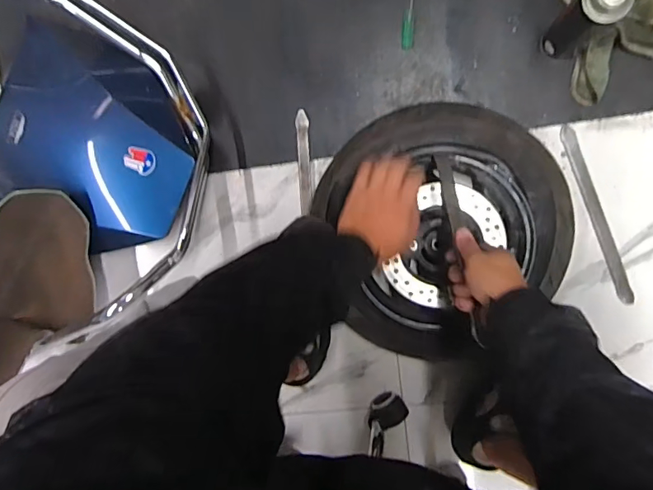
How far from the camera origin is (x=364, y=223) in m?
0.61

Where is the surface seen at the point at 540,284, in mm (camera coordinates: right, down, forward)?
(314, 58, 712)

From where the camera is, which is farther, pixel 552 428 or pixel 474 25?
pixel 474 25

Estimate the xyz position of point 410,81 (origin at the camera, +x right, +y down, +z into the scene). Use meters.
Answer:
(0.132, -0.259, 0.764)

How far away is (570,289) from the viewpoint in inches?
30.37

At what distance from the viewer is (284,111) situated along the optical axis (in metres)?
0.77

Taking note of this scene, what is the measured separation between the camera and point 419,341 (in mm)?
741

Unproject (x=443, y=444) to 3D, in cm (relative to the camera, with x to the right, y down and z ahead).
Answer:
(19.5, 33.4, 80.4)

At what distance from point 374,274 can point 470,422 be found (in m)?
0.28

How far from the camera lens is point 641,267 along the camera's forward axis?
0.76m

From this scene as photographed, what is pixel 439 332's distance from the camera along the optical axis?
0.72 meters

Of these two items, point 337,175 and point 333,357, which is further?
point 333,357

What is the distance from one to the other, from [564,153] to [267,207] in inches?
18.85

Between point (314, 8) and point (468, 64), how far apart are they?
0.26 m

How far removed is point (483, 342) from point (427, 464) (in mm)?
343

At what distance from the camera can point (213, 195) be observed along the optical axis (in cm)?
80.1

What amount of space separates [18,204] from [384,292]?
0.55 meters

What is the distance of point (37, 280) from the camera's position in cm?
79.5

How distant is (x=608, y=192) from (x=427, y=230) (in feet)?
0.99

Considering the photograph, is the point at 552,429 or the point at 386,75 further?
the point at 386,75

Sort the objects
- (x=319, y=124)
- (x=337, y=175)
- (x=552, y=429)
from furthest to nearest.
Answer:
(x=319, y=124) → (x=337, y=175) → (x=552, y=429)

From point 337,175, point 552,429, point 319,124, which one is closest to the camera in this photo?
point 552,429

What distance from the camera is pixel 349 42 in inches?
30.16
